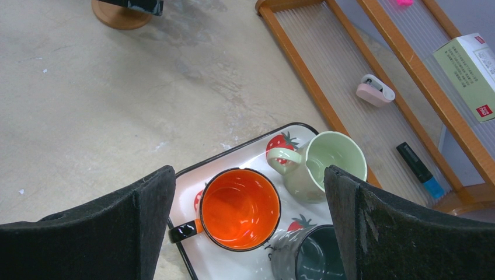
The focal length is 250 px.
**How far forward is the pale green cup at (330,149), measured from the fingertips along where the gripper points? Use cm.**
13.7 centimeters

**which way to nudge the arm for the tray at (213,262), left or right**
Left

**Operator check: the pale green cup at (330,149) left or right of TCP?**
Right

**Say the depth of the orange cup at (237,220). Use cm.**
34.0 centimeters

**Tell me the sideways distance I'd have to cover to line up with the orange cup at (237,220). Use cm.**
Left: 1.7 centimeters

**How far is it, along the gripper's heading, from the fingertips to the dark cup at (306,259)? Use cm.**
1.1 centimeters

